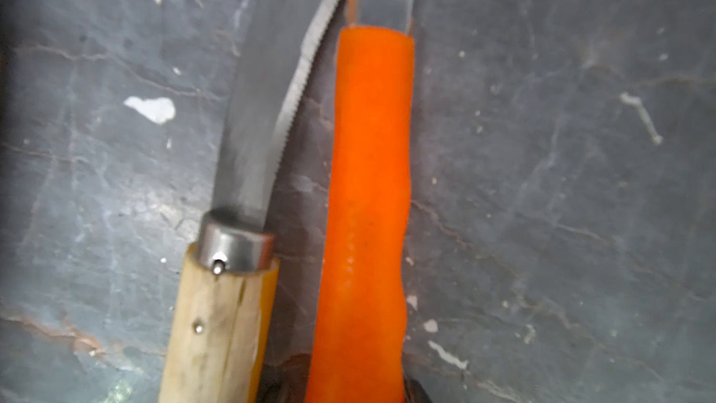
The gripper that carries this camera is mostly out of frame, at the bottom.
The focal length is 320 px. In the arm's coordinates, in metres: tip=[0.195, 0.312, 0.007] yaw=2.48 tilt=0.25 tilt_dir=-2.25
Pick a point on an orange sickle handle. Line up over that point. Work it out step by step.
Orange sickle handle: at (355, 400)
Spot straight below the gripper: (347, 399)
Error right in the picture ≈ 0.001 m
Error up in the picture ≈ 0.013 m
Picture right, in the arm's axes = (cos(yaw), sin(yaw)) = (cos(2.48), sin(2.48)) = (-0.789, 0.614)
Picture up, in the arm's axes = (-sin(yaw), cos(yaw)) = (-0.614, -0.789)
Move = error right × picture right + error up × picture up = 0.001 × (-0.789, 0.614) + 0.013 × (-0.614, -0.789) = (-0.009, -0.010) m
Target = tip + move = (0.195, 0.312) + (-0.009, -0.010) = (0.186, 0.302) m
Distance to move = √((-0.009)² + (-0.010)²) = 0.013 m
Lined up already (within 0.02 m)? 0.013 < 0.02, so yes
